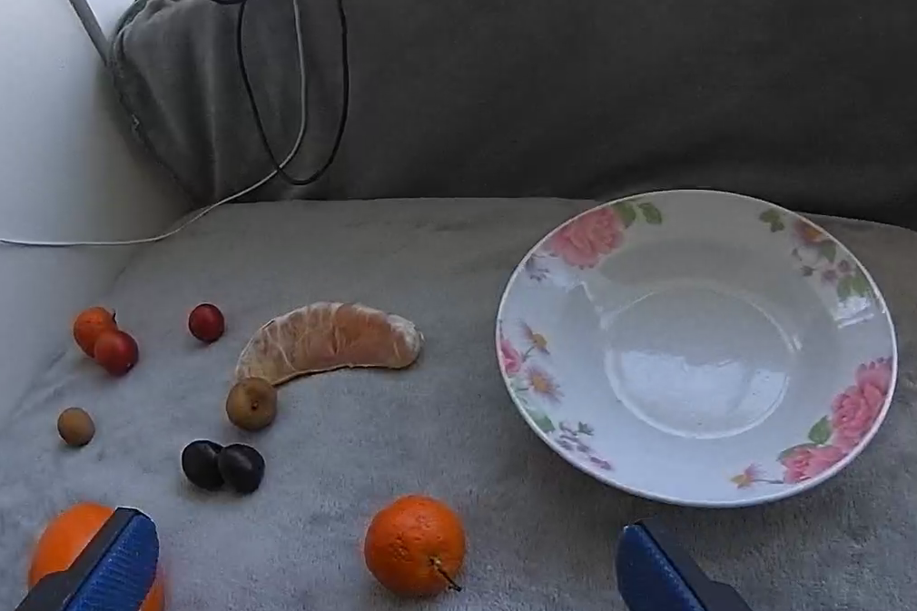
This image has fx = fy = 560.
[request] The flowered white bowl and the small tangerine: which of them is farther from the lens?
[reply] The flowered white bowl.
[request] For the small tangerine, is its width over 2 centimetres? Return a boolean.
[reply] True
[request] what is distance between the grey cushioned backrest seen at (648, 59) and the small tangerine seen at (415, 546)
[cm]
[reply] 28.4 centimetres.
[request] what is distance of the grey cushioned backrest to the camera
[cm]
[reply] 25.9 centimetres.
